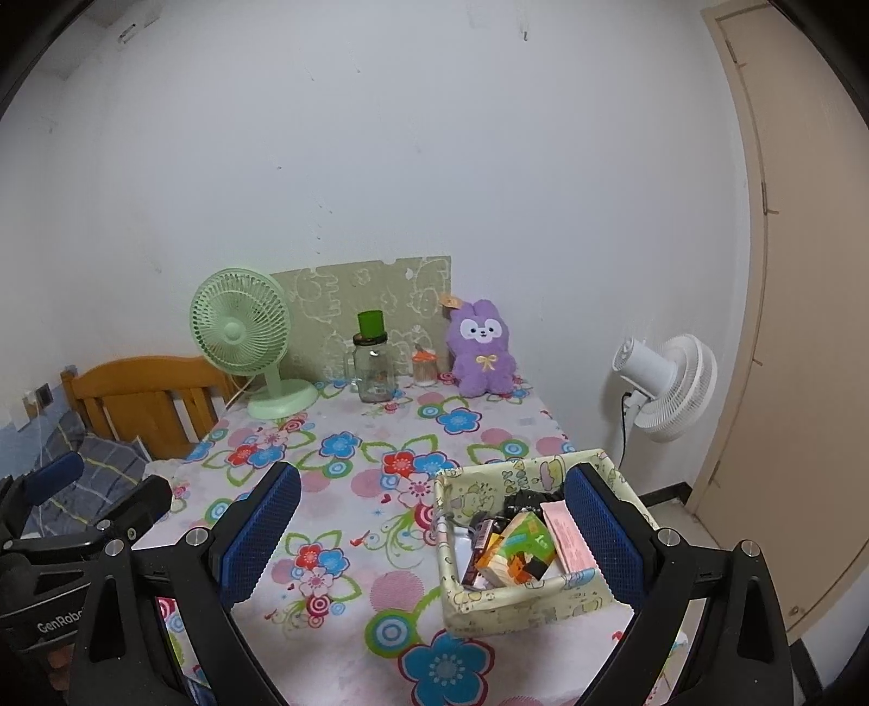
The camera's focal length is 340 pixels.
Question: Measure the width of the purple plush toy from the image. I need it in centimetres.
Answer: approximately 12.0 cm

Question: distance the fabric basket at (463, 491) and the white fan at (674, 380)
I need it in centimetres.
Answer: approximately 64.0 cm

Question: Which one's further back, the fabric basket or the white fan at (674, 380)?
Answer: the white fan

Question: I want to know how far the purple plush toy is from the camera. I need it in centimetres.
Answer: approximately 69.8 cm

